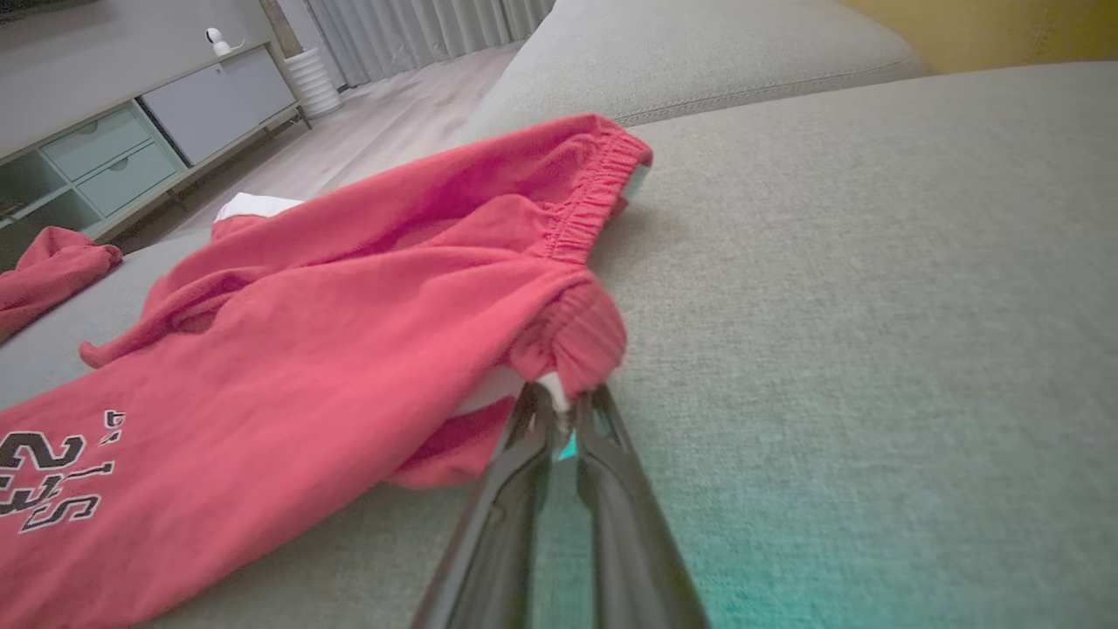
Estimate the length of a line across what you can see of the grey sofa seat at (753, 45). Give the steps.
Actual span ≈ 51.2 cm
Edge pixels: (503, 72), (890, 31)
Span in the image = √((890 - 503)² + (72 - 31)²) = 389 px
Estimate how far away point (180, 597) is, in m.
0.120
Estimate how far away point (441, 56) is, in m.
3.228
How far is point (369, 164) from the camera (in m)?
1.768
